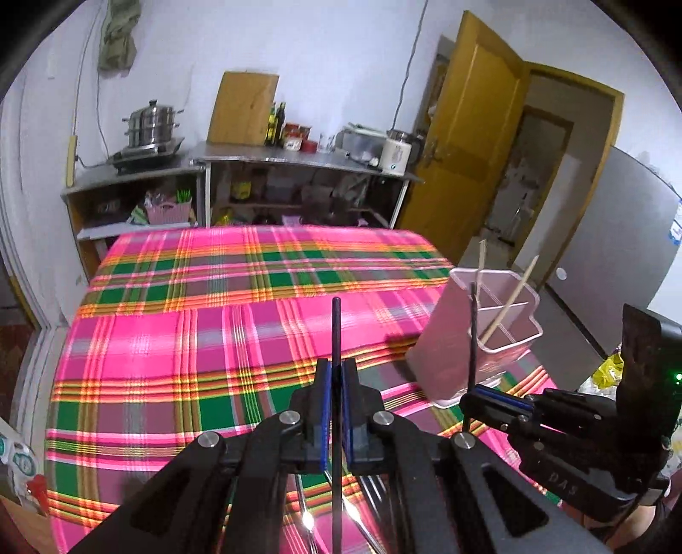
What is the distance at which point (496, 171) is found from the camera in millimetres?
1566

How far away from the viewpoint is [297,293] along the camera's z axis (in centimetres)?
39.1

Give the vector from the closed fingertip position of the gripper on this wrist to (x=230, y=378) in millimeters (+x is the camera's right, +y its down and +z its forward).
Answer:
(-118, 54, 131)

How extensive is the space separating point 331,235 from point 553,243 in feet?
9.36

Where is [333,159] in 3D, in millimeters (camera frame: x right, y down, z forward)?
(-22, -728, 1238)

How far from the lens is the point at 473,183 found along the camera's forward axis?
1.57 metres

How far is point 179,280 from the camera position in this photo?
0.35 meters

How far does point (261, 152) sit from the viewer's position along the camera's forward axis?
3.589 feet

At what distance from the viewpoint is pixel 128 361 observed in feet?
0.76

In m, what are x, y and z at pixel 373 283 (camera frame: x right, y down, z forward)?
(0.062, -0.025, 0.457)

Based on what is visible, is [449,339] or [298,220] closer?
[449,339]

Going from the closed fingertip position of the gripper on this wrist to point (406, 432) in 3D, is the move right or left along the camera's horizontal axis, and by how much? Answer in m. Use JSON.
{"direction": "right", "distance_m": 0.021}

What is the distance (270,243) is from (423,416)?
400 mm

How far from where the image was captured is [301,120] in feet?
4.18

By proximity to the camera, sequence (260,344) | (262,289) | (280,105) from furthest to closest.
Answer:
(280,105) → (262,289) → (260,344)

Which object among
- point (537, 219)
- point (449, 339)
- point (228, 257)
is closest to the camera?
point (449, 339)

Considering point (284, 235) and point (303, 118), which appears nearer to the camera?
point (284, 235)

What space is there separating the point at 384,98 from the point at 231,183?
1106mm

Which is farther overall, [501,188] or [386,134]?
[501,188]

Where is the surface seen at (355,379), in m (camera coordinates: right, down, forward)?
(0.007, 0.033, 0.104)

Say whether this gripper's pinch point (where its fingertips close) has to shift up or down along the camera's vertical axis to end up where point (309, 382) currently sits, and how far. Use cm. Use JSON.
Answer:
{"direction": "down", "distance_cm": 6.2}

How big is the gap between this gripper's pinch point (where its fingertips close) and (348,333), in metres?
0.22

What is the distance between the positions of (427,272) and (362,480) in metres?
0.44

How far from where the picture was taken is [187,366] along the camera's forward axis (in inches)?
10.00

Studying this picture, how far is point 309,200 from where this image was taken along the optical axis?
59.01 inches

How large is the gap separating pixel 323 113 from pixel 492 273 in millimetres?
1481

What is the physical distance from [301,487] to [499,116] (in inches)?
82.57
